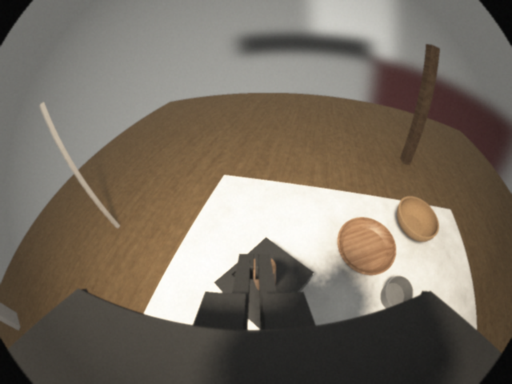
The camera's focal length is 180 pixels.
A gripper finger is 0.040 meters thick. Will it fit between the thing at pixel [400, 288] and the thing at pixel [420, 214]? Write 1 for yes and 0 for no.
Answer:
1
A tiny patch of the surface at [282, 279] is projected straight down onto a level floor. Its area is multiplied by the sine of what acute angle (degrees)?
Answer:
90 deg
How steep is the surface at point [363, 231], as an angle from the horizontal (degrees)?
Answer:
2 deg
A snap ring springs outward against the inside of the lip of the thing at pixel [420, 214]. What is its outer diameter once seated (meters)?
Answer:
0.097 meters
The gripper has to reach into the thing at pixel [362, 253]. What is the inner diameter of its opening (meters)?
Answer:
0.106 meters
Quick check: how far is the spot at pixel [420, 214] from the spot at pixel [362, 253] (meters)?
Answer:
0.183 meters
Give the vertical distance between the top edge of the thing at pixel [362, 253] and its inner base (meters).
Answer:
0.013 meters
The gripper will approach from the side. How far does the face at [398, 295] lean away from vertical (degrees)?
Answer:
90 deg
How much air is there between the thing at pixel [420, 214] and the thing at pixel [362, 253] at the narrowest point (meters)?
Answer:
0.028 meters
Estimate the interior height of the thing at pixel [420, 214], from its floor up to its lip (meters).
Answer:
0.031 meters
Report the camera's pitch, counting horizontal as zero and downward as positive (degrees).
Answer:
44 deg
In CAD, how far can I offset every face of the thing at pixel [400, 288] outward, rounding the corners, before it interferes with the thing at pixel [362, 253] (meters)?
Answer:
0.016 meters
